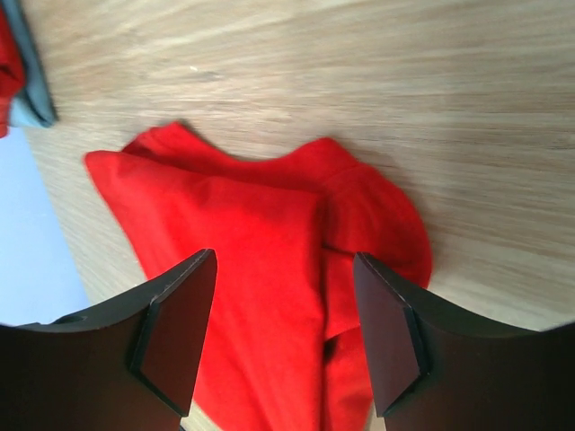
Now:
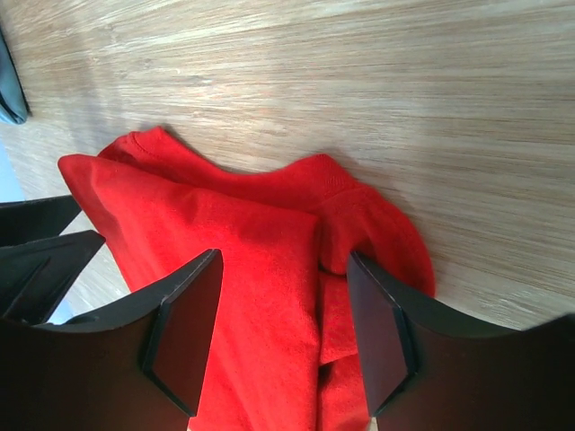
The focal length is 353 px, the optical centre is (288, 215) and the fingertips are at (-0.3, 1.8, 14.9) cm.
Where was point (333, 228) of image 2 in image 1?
[336, 206]
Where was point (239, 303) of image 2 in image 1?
[248, 282]
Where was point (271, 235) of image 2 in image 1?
[277, 215]
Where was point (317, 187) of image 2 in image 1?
[320, 168]
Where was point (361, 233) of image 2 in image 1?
[361, 211]
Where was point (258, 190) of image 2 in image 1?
[265, 175]
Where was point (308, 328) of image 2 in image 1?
[313, 304]
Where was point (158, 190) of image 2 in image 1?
[174, 180]
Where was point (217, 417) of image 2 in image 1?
[230, 399]
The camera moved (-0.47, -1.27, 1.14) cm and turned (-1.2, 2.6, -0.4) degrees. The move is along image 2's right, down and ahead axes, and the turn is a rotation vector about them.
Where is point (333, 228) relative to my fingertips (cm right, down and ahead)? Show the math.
In image 1: (336, 206)
Lens distortion: small
Corrected for the turn = (336, 206) rotated by (1.2, -2.6, 0.4) degrees = (320, 199)
Parallax in y = 199 − 228 = -29 px
Pixels from centre = 199 − 215 = -16 px
Depth = (focal length × move down − pixels from centre × move ahead) ÷ parallax = (353 × (-1.27) − (-16) × 1.14) ÷ (-29) = (-448.31 − (-18.24)) ÷ (-29) = -430.07 ÷ (-29) = 14.8 cm
Right of the camera = (x − centre x) × depth ÷ focal length = (333 − 288) × 14.8 ÷ 353 = 1.9 cm
Down from the camera = (y − centre y) × depth ÷ focal length = (228 − 215) × 14.8 ÷ 353 = 0.5 cm
Offset = (right, down, depth) − fingertips = (1.9, 0.5, 14.8) − (-0.3, 1.8, 14.9) = (2.2, -1.3, -0.1) cm
Between the fingers? maybe
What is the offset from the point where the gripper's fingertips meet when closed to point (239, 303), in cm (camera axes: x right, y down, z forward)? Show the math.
In image 1: (248, 282)
Lens distortion: small
Corrected for the turn = (248, 282) rotated by (1.2, -2.6, 0.4) degrees = (231, 274)
Parallax in y = 274 − 303 = -29 px
Pixels from centre = 274 − 215 = 59 px
Depth = (focal length × move down − pixels from centre × move ahead) ÷ parallax = (353 × (-1.27) − 59 × 1.14) ÷ (-29) = (-448.31 − 67.26) ÷ (-29) = -515.57 ÷ (-29) = 17.8 cm
Right of the camera = (x − centre x) × depth ÷ focal length = (239 − 288) × 17.8 ÷ 353 = -2.5 cm
Down from the camera = (y − centre y) × depth ÷ focal length = (303 − 215) × 17.8 ÷ 353 = 4.4 cm
Offset = (right, down, depth) − fingertips = (-2.5, 4.4, 17.8) − (-0.3, 1.8, 14.9) = (-2.2, 2.6, 2.9) cm
Between the fingers? no
